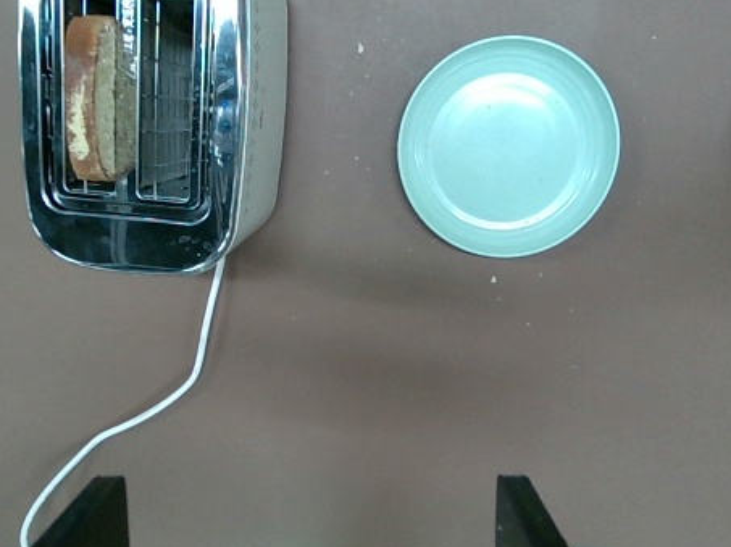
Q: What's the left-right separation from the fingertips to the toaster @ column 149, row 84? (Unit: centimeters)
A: 13.3 left
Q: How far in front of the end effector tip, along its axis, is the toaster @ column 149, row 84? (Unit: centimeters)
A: 28.4
